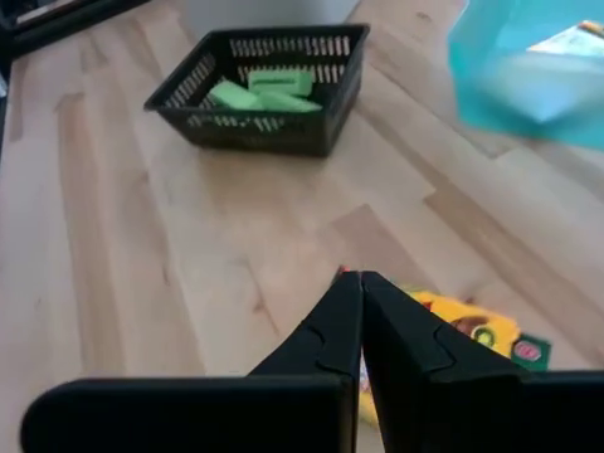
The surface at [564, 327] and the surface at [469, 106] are 162 mm apart.
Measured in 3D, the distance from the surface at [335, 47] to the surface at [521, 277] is 229 mm.
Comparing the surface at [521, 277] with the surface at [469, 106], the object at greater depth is the surface at [469, 106].
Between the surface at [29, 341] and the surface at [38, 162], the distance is 209 mm.
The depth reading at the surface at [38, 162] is 417 mm.
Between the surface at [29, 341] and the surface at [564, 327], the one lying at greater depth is the surface at [29, 341].
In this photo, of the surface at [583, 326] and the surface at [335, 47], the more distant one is the surface at [335, 47].
